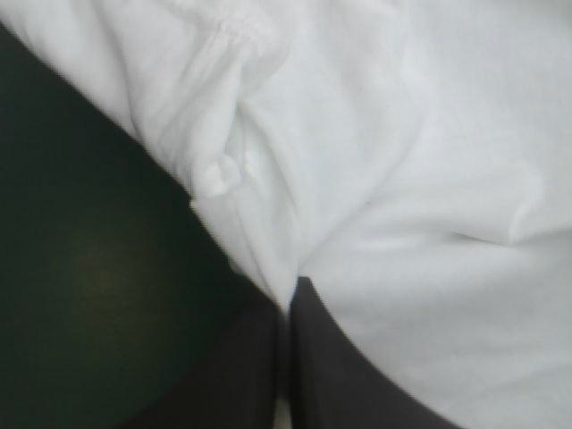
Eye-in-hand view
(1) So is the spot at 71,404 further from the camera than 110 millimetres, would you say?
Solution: yes
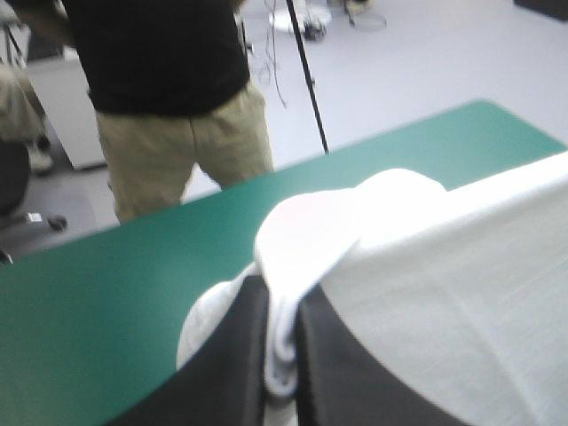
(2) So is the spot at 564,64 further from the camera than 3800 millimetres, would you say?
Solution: no
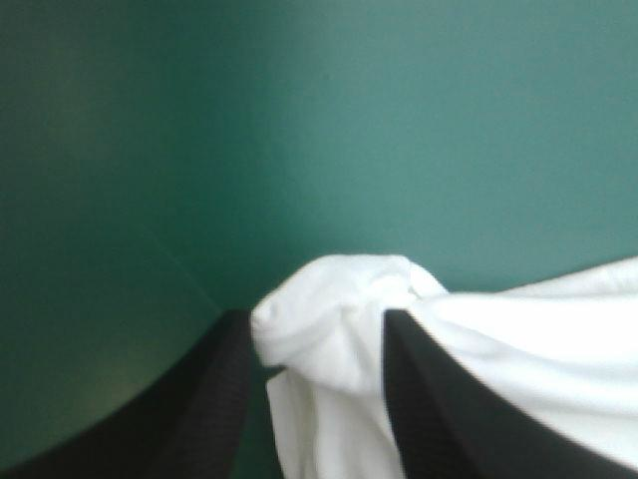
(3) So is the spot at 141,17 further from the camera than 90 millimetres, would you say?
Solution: yes
